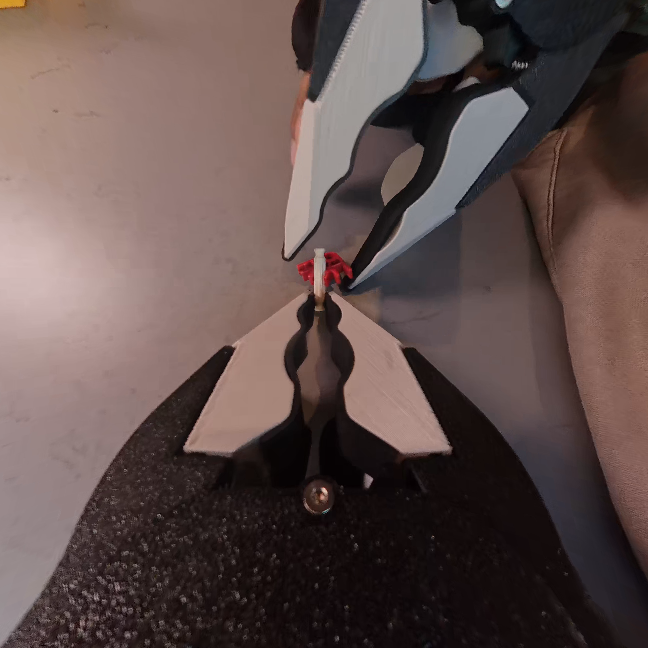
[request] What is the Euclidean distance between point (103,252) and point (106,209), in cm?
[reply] about 2.8 centimetres
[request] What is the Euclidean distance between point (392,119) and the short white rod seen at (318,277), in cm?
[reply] about 13.4 centimetres
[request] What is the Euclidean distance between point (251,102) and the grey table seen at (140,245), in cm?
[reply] about 12.5 centimetres
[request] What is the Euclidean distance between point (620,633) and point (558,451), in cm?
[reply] about 8.0 centimetres
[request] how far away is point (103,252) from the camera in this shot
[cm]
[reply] about 15.2 centimetres
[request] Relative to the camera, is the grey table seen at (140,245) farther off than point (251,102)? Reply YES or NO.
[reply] NO
